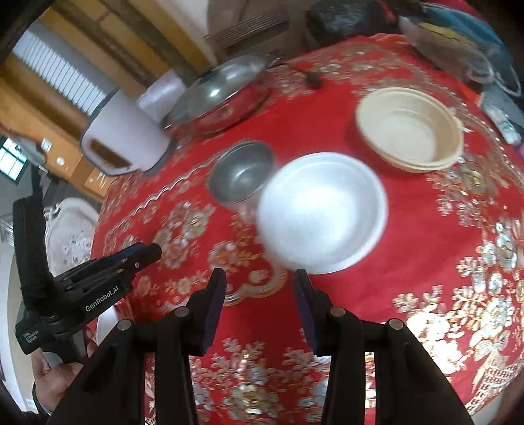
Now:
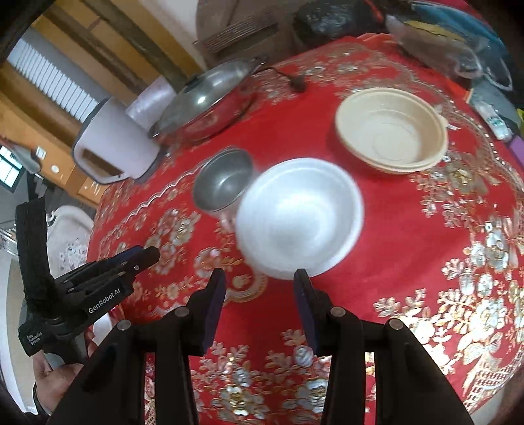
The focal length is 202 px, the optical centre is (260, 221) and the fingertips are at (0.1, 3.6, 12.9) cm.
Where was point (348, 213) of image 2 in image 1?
[371, 209]
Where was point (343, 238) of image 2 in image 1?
[366, 233]
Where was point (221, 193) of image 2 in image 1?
[238, 186]
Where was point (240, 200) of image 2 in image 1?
[261, 193]
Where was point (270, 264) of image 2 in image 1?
[293, 258]
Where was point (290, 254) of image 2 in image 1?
[312, 249]
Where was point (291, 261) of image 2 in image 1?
[313, 256]
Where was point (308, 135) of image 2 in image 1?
[327, 131]
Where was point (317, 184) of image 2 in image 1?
[341, 179]
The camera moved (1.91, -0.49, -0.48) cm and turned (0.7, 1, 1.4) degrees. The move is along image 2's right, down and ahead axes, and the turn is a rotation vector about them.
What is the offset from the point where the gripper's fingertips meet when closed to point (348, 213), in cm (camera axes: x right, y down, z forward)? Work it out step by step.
Same point in image 1: (371, 209)
Lens distortion: too large to triangulate
Estimated depth ≈ 18.2 cm
Right of the camera ≈ 8.5 cm
Down from the camera ≈ -0.8 cm
Offset = (right, down, depth) − fingertips = (8.5, -0.8, 18.2) − (0.1, 3.6, 12.9) = (8.4, -4.4, 5.3) cm
If I closed now, would that point be between the fingertips? no
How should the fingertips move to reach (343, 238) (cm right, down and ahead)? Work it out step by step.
Same point in image 1: (366, 233)
Lens distortion: too large to triangulate
Estimated depth ≈ 17.4 cm
Right of the camera ≈ 7.6 cm
Down from the camera ≈ 1.5 cm
Offset = (right, down, depth) − fingertips = (7.6, 1.5, 17.4) − (0.1, 3.6, 12.9) = (7.5, -2.1, 4.5) cm
If I closed now, would that point be between the fingertips? no
